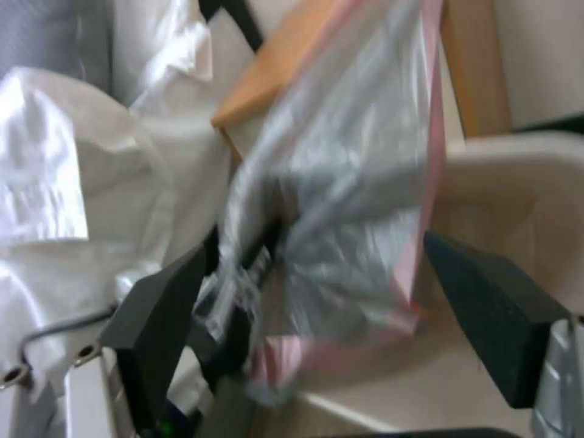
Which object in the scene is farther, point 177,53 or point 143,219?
point 177,53

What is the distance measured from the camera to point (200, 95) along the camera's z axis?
60.8 centimetres

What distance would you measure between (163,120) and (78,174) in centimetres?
24.3

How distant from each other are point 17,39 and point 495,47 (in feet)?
2.81

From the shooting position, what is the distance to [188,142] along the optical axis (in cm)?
56.6

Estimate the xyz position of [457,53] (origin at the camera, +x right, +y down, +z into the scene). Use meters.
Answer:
(0.176, -0.133, 0.313)

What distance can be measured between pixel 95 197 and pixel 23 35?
369 mm

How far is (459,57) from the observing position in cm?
31.6

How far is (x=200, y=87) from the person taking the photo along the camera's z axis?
60.9 centimetres

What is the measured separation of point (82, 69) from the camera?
0.57 meters

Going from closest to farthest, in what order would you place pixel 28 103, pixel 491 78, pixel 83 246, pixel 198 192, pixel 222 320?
pixel 222 320 < pixel 28 103 < pixel 83 246 < pixel 491 78 < pixel 198 192

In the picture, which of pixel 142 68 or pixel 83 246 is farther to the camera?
pixel 142 68

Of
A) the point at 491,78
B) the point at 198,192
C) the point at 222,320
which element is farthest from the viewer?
the point at 198,192

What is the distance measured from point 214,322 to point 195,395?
4.0 centimetres

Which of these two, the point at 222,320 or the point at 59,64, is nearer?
the point at 222,320

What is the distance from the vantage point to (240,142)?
53.8cm

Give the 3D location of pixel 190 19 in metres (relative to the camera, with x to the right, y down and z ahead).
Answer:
(-0.220, -0.325, 0.638)

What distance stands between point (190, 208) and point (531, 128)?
2.458 ft

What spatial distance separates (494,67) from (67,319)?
2.330 feet

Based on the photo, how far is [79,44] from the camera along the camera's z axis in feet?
1.86

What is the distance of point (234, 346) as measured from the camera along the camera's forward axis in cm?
23.3

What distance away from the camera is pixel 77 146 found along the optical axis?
1.071 feet

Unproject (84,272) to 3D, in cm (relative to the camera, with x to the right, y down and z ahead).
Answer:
(-27.1, 5.2, 38.3)
